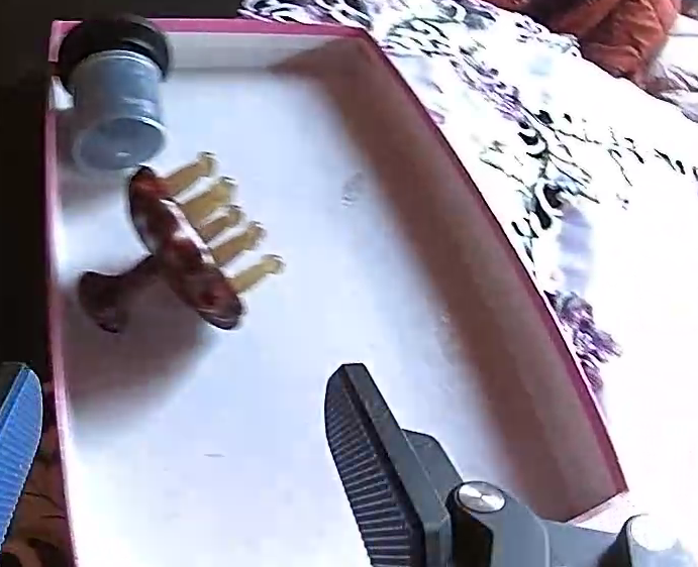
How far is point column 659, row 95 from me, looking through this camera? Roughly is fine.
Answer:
72 centimetres
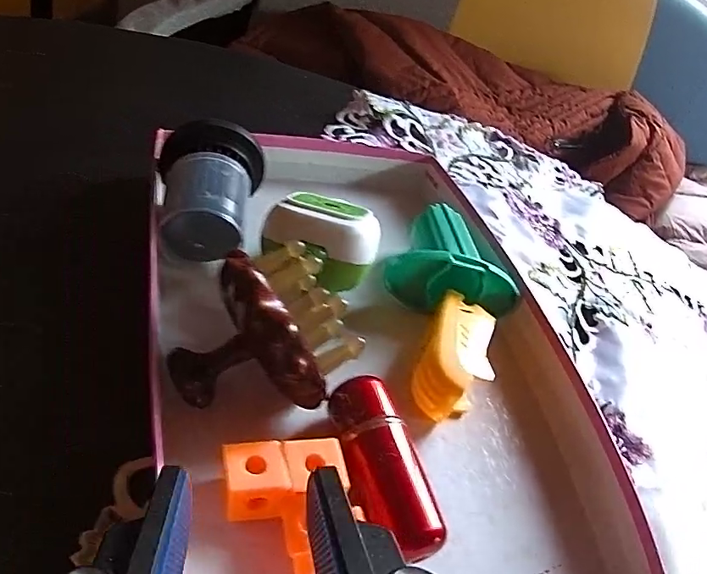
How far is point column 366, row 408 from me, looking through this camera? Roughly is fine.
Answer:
19 centimetres
